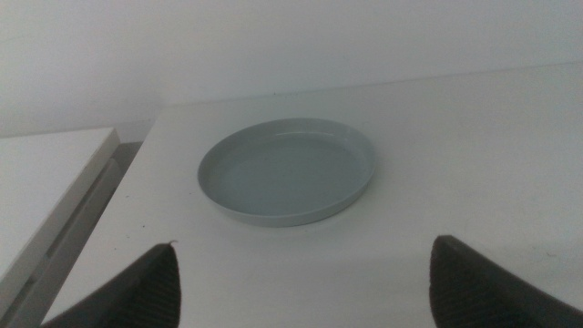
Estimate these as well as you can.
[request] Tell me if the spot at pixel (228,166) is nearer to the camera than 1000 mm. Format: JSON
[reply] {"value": true}
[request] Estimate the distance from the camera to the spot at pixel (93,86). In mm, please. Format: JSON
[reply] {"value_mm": 600}
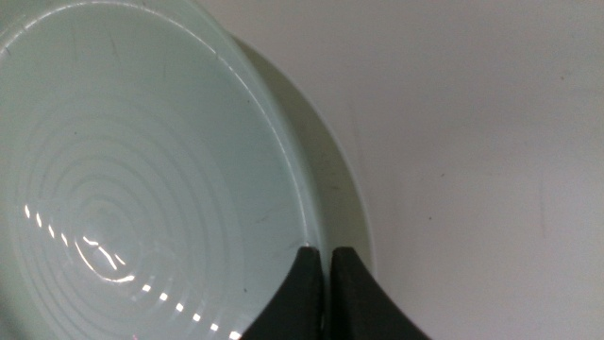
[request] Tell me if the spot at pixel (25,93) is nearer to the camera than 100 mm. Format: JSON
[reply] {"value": false}
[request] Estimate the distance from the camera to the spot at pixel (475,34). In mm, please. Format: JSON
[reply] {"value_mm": 135}
